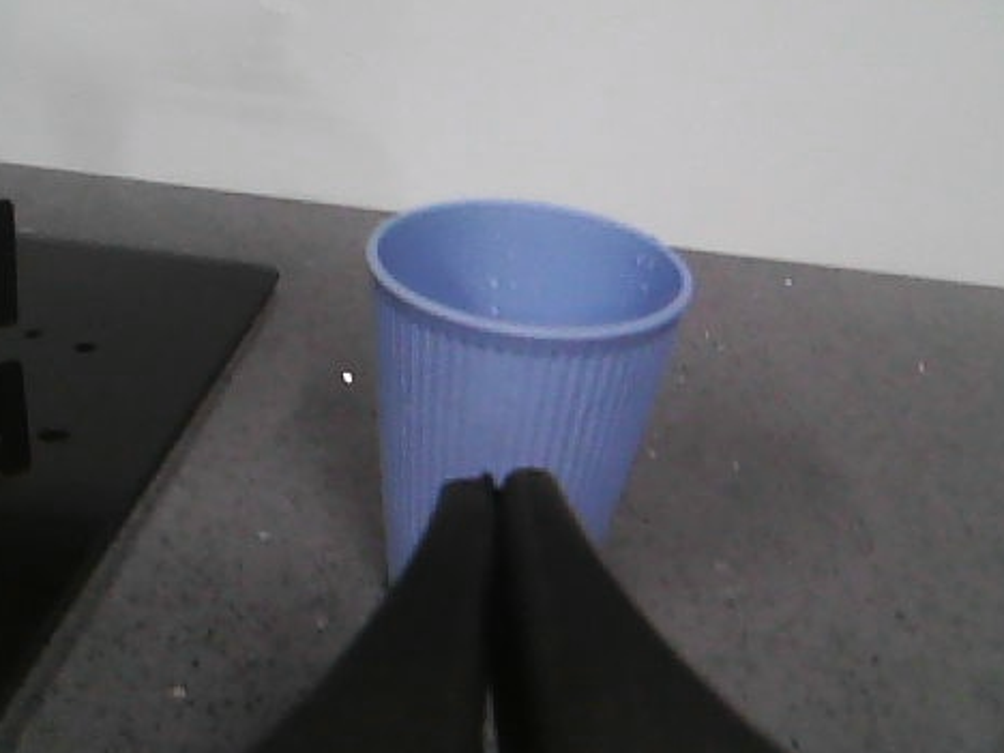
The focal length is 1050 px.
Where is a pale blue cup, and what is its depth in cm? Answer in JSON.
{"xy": [554, 331], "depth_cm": 22.7}
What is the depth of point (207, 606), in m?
0.288
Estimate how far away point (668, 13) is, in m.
0.544
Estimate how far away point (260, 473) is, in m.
0.346
